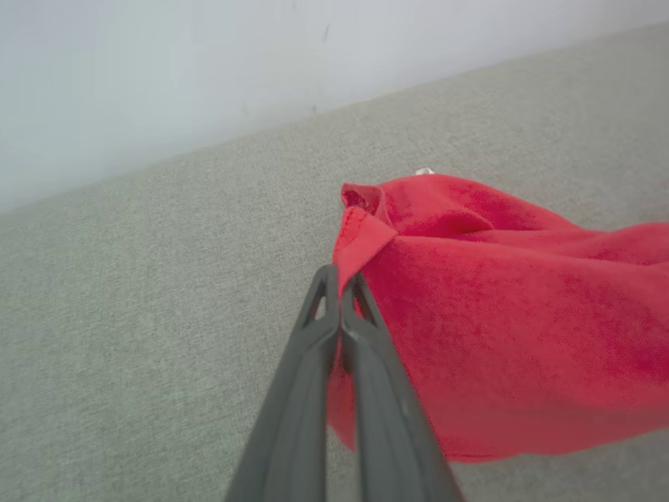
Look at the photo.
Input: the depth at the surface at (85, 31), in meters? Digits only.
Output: 0.327
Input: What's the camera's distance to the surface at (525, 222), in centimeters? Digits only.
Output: 18.3
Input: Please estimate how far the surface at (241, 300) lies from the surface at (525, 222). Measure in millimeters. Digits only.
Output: 158
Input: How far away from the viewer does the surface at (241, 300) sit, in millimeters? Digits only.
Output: 181
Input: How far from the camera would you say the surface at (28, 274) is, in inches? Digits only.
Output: 8.2
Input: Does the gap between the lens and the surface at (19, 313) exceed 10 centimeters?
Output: yes
